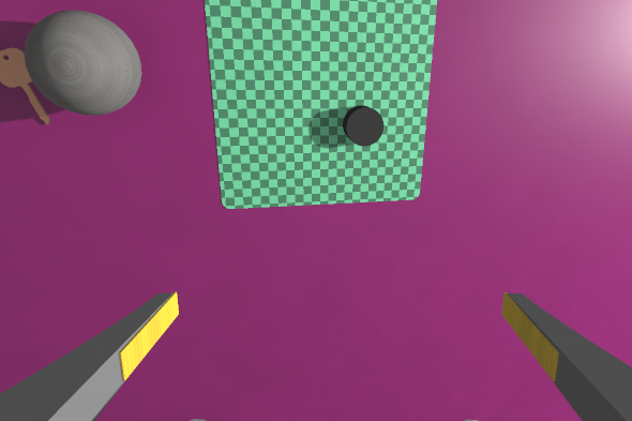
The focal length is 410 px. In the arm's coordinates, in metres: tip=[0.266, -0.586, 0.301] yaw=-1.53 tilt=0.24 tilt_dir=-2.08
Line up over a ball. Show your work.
Ball: pixel (83, 62)
Where the gripper would land: (282, 135)
Offset right in the image ≈ -0.133 m
Offset up in the image ≈ 0.067 m
Image right, in the arm's axes = (cos(yaw), sin(yaw)) = (cos(-1.53), sin(-1.53)) = (0.041, -0.999)
Image up, in the arm's axes = (-sin(yaw), cos(yaw)) = (0.999, 0.041)
Move = offset right × image right + offset up × image up = -0.133 × (0.041, -0.999) + 0.067 × (0.999, 0.041) = (0.061, 0.136) m
Target = tip + move = (0.266, -0.586) + (0.061, 0.136) = (0.327, -0.450) m
Distance to move = √(0.061² + 0.136²) = 0.149 m
Already lined up (within 0.02 m)? 0.149 ≥ 0.02, so no
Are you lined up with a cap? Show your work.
Cap: pixel (363, 125)
Where the gripper would land: (282, 135)
Offset right in the image ≈ 0.075 m
Offset up in the image ≈ 0.009 m
Image right, in the arm's axes = (cos(yaw), sin(yaw)) = (cos(-1.53), sin(-1.53)) = (0.041, -0.999)
Image up, in the arm's axes = (-sin(yaw), cos(yaw)) = (0.999, 0.041)
Move = offset right × image right + offset up × image up = 0.075 × (0.041, -0.999) + 0.009 × (0.999, 0.041) = (0.012, -0.075) m
Target = tip + move = (0.266, -0.586) + (0.012, -0.075) = (0.278, -0.661) m
Distance to move = √(0.012² + (-0.075)²) = 0.076 m
Lined up (within 0.02 m)? 0.076 ≥ 0.02, so no
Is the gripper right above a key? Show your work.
Key: pixel (19, 77)
Where the gripper would land: (282, 135)
Offset right in the image ≈ -0.206 m
Offset up in the image ≈ 0.055 m
Image right, in the arm's axes = (cos(yaw), sin(yaw)) = (cos(-1.53), sin(-1.53)) = (0.041, -0.999)
Image up, in the arm's axes = (-sin(yaw), cos(yaw)) = (0.999, 0.041)
Move = offset right × image right + offset up × image up = -0.206 × (0.041, -0.999) + 0.055 × (0.999, 0.041) = (0.046, 0.208) m
Target = tip + move = (0.266, -0.586) + (0.046, 0.208) = (0.312, -0.378) m
Distance to move = √(0.046² + 0.208²) = 0.213 m
Lined up (within 0.02 m)? 0.213 ≥ 0.02, so no
